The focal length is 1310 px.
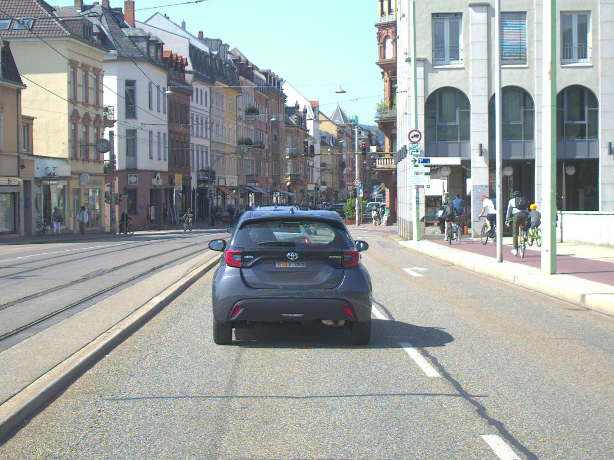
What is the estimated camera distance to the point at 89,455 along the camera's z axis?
8.18 metres

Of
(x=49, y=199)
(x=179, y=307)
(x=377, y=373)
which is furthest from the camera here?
(x=49, y=199)

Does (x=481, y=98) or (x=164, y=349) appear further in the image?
(x=481, y=98)

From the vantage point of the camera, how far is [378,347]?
14.3 meters

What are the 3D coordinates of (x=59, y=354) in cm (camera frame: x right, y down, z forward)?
(-243, 121, 1287)

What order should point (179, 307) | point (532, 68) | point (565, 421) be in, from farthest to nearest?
point (532, 68) > point (179, 307) > point (565, 421)

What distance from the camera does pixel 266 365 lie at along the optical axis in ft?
41.7

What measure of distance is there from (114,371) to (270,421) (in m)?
3.09

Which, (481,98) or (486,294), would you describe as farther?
(481,98)

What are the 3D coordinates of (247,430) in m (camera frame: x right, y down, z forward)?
(-0.41, 1.36, 8.98)

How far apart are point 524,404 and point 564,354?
3.70 meters

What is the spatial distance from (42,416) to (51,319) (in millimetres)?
7840

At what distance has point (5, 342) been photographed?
46.9 feet

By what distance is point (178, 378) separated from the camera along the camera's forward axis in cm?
1165

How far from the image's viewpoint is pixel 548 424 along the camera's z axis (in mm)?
9317

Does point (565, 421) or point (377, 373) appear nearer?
point (565, 421)

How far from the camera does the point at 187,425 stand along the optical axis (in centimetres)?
919

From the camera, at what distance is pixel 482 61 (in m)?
58.7

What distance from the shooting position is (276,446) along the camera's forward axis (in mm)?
8464

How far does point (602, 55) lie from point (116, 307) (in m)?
43.6

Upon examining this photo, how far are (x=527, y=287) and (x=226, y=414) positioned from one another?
16786 millimetres

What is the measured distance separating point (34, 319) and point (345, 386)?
700cm

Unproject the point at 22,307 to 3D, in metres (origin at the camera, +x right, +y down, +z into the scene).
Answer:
(-4.25, 1.15, 19.59)
